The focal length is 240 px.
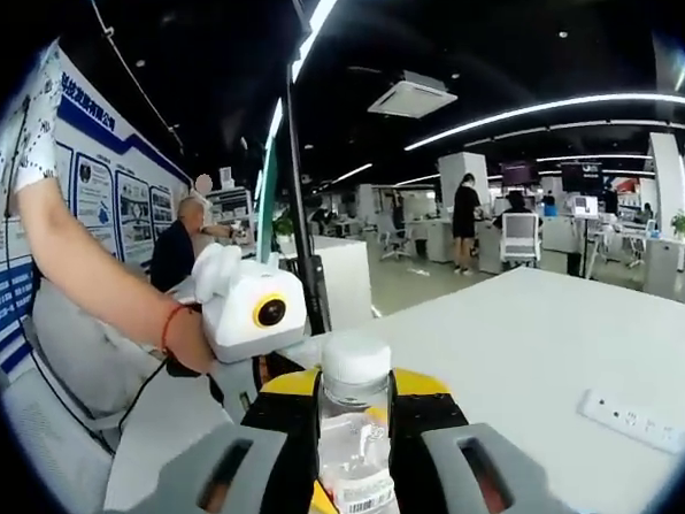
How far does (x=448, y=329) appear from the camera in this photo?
435 millimetres

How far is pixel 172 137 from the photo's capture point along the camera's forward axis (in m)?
3.019

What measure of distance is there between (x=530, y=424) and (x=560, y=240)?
5.057 metres

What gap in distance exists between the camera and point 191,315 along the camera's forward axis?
0.193 metres

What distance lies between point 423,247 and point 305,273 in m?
4.339

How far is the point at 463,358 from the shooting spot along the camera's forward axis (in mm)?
334

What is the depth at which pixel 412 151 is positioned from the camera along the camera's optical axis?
5396 mm

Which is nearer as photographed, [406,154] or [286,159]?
[286,159]

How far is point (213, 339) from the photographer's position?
0.149m

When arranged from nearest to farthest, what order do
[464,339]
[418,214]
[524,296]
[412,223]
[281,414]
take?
[281,414] < [464,339] < [524,296] < [412,223] < [418,214]

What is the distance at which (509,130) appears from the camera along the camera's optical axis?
3.853m

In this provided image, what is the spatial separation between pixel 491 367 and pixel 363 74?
3.234 metres

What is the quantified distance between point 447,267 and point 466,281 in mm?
822

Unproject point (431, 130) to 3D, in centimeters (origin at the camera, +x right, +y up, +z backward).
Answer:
(176.9, 258.0, -420.0)

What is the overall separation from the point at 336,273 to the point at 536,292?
4.830ft

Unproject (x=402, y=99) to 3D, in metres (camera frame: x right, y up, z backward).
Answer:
(0.758, 2.061, -2.608)

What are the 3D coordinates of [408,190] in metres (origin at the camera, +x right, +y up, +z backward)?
(1.597, 1.636, -5.613)

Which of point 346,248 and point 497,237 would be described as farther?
point 497,237

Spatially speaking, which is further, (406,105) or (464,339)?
(406,105)

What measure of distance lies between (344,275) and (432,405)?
181.8 cm

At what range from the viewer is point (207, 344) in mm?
178

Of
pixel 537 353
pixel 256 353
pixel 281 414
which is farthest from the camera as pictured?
pixel 537 353

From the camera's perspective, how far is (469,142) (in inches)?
188.99
